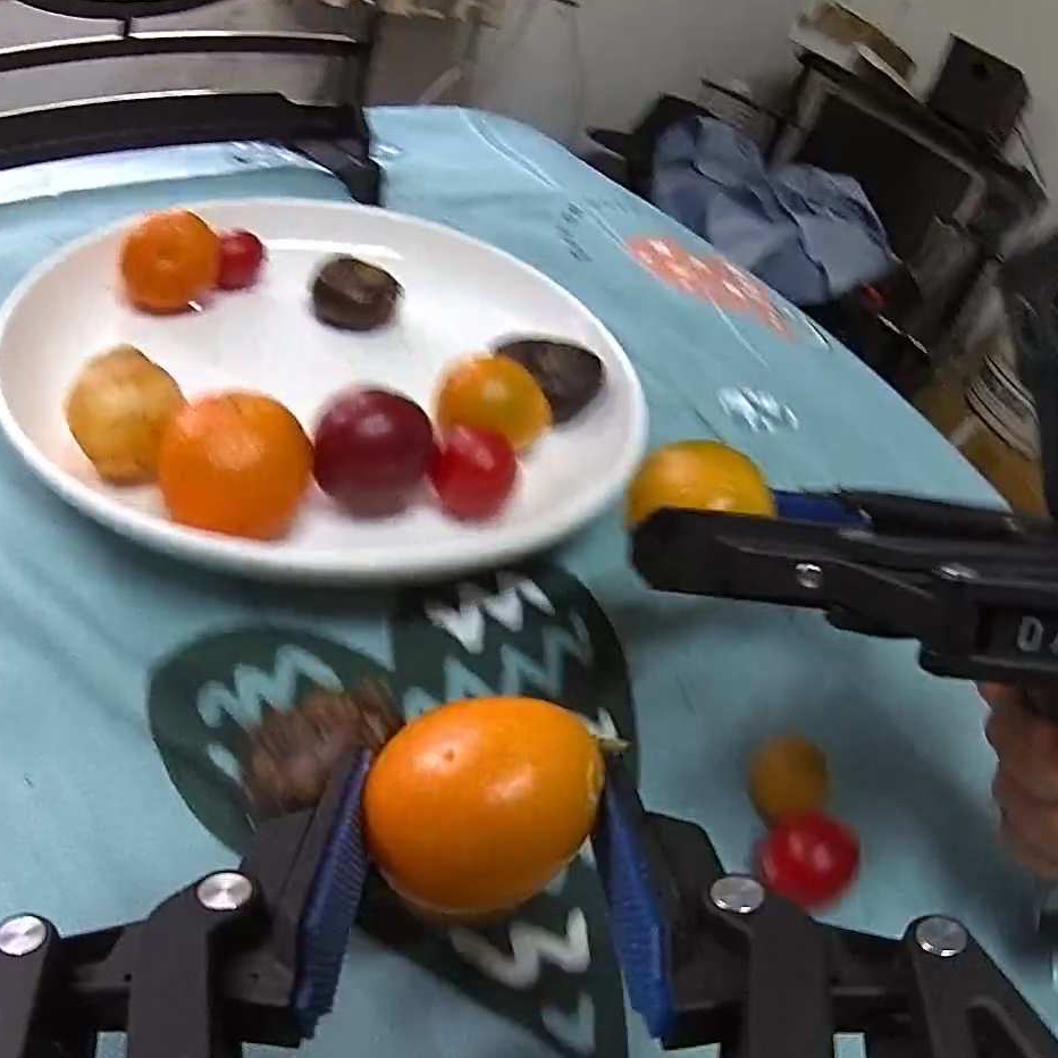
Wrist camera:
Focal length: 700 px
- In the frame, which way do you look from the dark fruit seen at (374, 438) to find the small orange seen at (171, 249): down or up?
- Up.
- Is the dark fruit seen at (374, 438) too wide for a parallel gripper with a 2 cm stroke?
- Yes.
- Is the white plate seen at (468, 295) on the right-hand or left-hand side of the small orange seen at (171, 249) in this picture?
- Right.
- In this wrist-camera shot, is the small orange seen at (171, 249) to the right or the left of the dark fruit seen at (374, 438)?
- Left.
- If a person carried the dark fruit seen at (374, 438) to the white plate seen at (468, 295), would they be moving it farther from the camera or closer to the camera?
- Farther.
